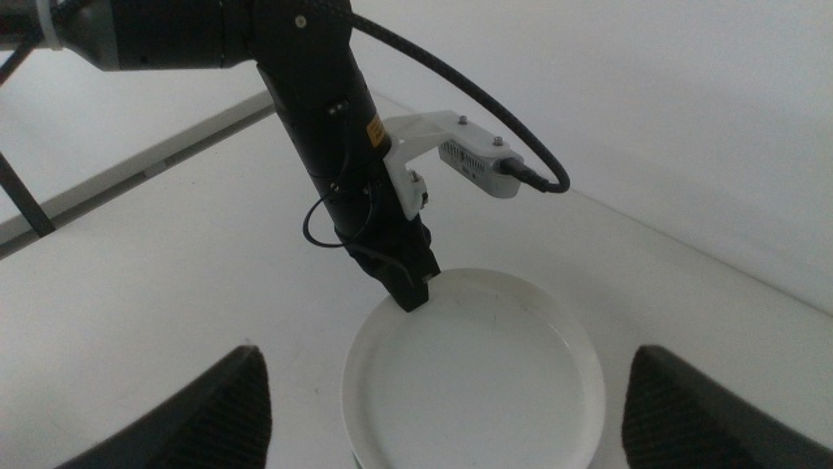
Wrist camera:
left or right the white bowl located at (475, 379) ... right
